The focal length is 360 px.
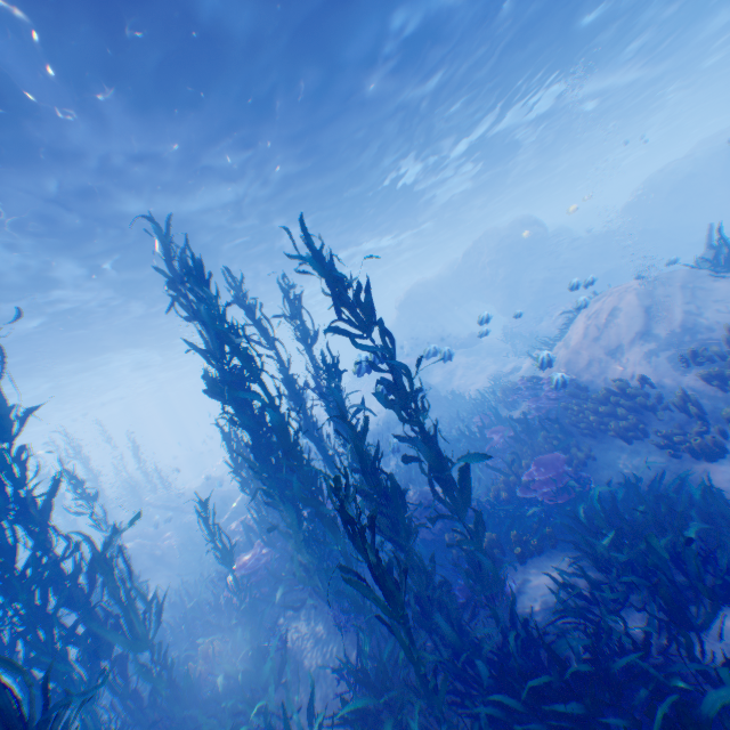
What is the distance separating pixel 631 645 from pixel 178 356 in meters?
42.1

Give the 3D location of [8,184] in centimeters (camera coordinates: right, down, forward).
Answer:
(-892, -452, 913)

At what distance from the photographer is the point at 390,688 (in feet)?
16.6

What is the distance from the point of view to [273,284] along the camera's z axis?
28594 mm

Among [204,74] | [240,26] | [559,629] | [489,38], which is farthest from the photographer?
[489,38]

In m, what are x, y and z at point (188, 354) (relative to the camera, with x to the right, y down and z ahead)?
(-19.57, -1.20, 40.53)

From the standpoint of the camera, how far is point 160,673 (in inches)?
241

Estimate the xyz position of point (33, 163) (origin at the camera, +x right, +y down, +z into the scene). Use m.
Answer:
(-8.07, -4.90, 8.89)

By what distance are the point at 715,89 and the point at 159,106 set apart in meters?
44.9

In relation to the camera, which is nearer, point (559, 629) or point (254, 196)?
point (559, 629)

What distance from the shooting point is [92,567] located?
592cm

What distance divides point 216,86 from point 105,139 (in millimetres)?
3083

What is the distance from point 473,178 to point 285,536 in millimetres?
26005

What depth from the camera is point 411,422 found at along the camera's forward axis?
574 centimetres

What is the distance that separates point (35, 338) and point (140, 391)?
3632cm

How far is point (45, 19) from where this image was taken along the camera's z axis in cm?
629

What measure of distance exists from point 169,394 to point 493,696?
251 ft

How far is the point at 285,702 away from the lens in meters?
5.96

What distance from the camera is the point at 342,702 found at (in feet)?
16.0

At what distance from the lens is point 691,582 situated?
486 cm

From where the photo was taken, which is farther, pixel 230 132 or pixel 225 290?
pixel 225 290

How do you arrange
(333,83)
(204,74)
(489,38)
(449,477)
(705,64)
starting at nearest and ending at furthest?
1. (449,477)
2. (204,74)
3. (333,83)
4. (489,38)
5. (705,64)

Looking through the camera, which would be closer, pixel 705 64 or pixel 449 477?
pixel 449 477
